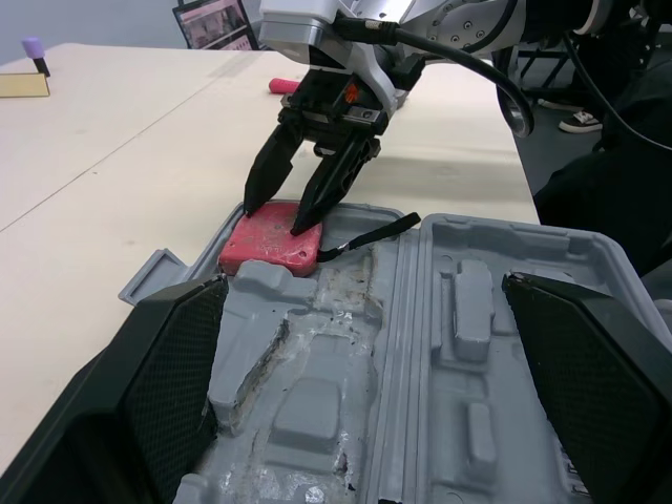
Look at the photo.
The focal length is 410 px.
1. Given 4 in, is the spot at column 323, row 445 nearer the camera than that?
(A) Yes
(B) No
(B) No
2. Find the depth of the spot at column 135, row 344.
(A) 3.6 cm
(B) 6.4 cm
(B) 6.4 cm
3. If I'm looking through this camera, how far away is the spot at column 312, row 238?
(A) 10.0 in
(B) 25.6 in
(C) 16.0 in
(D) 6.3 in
(A) 10.0 in
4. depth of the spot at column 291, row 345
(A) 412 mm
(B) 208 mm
(B) 208 mm
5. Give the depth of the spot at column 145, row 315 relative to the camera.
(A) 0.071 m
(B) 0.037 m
(A) 0.071 m
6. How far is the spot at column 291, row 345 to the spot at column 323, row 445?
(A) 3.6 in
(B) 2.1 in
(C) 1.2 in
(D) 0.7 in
(B) 2.1 in
